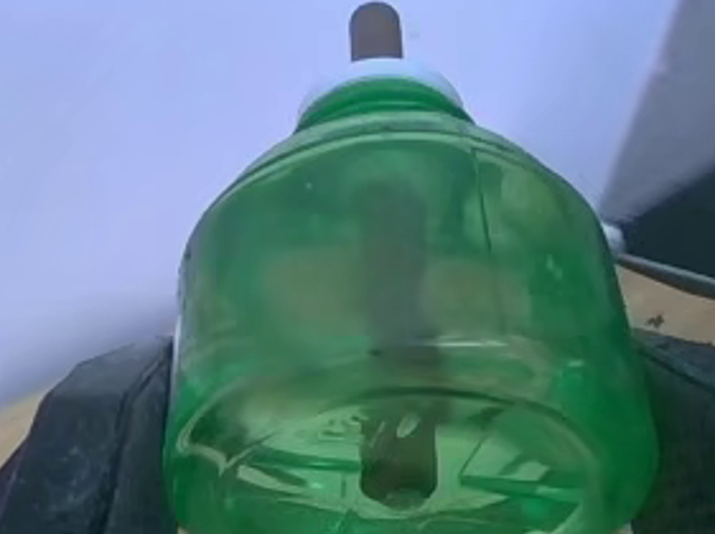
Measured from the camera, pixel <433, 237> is 8 centimeters away.
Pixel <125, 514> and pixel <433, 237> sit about 3 centimeters from each other.
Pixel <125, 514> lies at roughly 7 centimeters from the camera.
